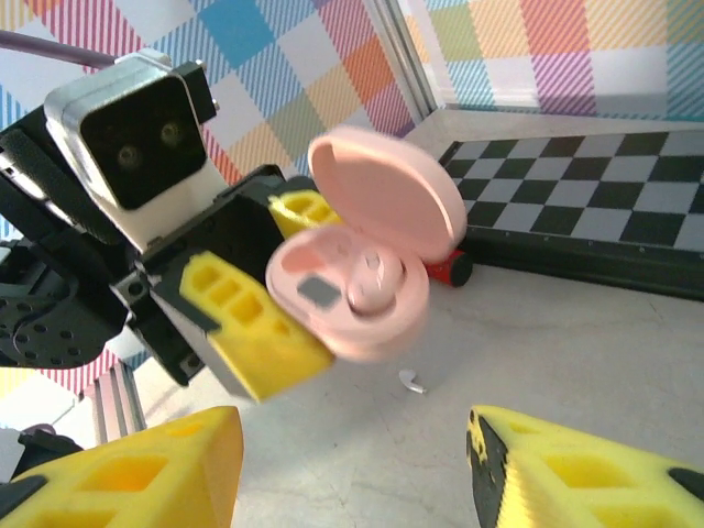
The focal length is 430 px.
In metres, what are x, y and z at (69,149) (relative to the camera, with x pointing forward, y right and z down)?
(0.148, -0.096, -0.040)

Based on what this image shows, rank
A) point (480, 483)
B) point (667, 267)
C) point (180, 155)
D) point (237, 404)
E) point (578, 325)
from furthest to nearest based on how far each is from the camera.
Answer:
point (237, 404), point (578, 325), point (667, 267), point (180, 155), point (480, 483)

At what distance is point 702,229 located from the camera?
34.1 cm

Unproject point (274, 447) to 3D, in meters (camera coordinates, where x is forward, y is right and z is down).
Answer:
(0.441, -0.074, 0.186)

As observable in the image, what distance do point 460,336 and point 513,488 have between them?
0.374 metres

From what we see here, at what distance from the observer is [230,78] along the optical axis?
668mm

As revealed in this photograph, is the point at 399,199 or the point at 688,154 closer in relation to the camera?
the point at 399,199

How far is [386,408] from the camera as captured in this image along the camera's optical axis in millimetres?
410

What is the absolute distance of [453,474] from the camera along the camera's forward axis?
1.114 feet

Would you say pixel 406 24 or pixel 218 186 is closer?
pixel 218 186

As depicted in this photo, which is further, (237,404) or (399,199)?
(237,404)

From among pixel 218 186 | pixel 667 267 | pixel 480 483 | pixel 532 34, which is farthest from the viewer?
pixel 532 34

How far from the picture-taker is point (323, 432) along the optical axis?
0.424 metres

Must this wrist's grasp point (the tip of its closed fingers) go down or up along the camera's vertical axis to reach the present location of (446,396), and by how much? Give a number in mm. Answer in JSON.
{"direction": "down", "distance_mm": 83}

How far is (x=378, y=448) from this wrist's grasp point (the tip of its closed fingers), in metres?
0.321

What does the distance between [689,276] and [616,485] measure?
13.88 inches

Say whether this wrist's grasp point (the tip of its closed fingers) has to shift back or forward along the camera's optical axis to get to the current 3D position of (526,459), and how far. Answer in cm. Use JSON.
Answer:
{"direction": "back", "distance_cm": 2.7}

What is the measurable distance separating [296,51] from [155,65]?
0.626m

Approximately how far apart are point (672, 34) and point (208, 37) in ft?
1.933

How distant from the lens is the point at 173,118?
0.156 m

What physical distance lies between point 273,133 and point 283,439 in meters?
0.499

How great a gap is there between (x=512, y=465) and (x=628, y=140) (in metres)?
0.497

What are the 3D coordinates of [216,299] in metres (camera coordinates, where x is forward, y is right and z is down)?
(0.150, -0.045, 0.012)

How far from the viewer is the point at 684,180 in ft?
1.252

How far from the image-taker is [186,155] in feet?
0.549

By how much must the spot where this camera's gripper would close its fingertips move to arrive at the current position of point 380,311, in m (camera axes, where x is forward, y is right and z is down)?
(0.033, 0.008, -0.022)

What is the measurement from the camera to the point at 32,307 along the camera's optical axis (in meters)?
0.247
